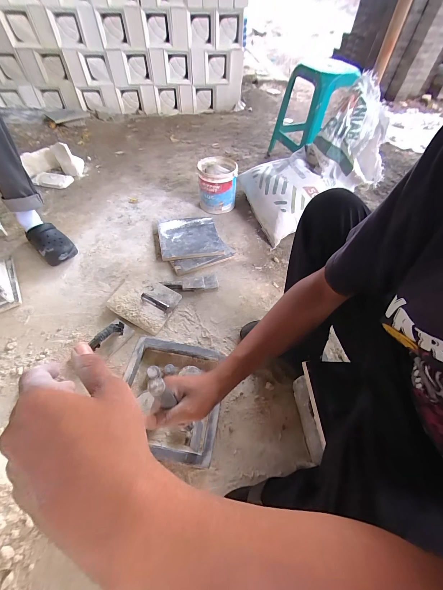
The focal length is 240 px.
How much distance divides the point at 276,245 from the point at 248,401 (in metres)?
0.653

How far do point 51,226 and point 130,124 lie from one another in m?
1.144

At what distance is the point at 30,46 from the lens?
132.6 cm

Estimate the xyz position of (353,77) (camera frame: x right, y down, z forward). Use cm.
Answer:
(67.8, -112.2, 125.2)

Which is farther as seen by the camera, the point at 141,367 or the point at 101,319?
the point at 101,319

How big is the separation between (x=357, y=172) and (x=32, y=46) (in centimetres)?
184.5

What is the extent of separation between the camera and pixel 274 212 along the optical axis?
3.323 ft

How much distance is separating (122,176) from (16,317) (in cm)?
85.8

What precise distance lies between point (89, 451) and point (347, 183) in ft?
4.166

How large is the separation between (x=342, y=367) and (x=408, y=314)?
0.372 metres

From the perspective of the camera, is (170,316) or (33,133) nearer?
(170,316)

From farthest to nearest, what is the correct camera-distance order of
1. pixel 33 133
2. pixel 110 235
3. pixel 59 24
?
pixel 33 133
pixel 59 24
pixel 110 235

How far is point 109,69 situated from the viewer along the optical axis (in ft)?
4.828

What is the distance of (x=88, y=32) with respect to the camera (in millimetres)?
1293

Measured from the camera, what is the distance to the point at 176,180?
51.73 inches

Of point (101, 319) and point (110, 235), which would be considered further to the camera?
point (110, 235)

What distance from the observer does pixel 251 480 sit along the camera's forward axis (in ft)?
1.918

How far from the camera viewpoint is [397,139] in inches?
76.93

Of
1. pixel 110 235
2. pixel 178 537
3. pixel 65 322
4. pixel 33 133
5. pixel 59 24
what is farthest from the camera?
pixel 33 133

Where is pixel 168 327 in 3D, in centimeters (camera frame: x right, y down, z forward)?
(-17.4, 10.7, 80.4)

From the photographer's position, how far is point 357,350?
1.493ft

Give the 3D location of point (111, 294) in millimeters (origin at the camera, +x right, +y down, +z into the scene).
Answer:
(-387, -3, 857)

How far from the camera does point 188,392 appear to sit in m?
0.341
